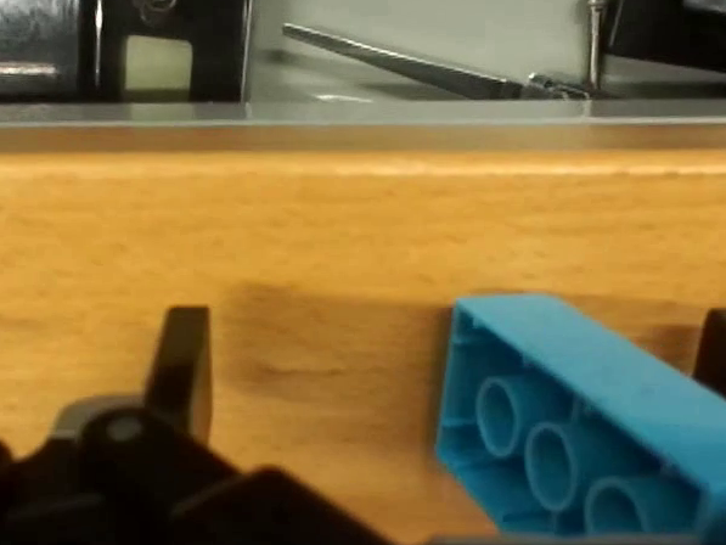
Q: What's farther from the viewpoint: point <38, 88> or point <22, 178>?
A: point <38, 88>
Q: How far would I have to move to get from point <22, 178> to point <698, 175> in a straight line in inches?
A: 4.7 in
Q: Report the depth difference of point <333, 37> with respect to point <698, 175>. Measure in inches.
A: 5.2 in
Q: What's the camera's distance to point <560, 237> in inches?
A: 6.5 in
